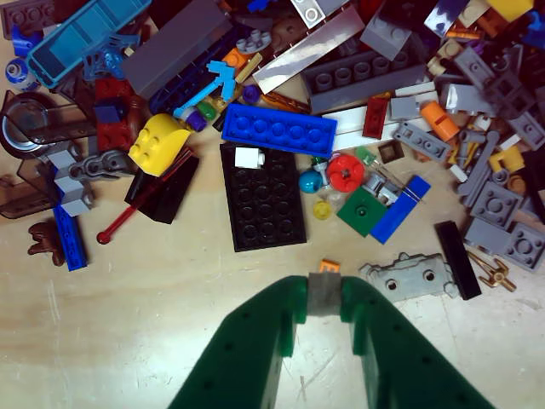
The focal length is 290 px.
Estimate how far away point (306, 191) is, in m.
0.192
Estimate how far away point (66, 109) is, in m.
0.227
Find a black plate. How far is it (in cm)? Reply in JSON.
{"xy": [262, 197], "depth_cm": 19.9}
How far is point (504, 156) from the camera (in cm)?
16.7
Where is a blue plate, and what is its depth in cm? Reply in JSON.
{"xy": [280, 129], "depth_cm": 19.0}
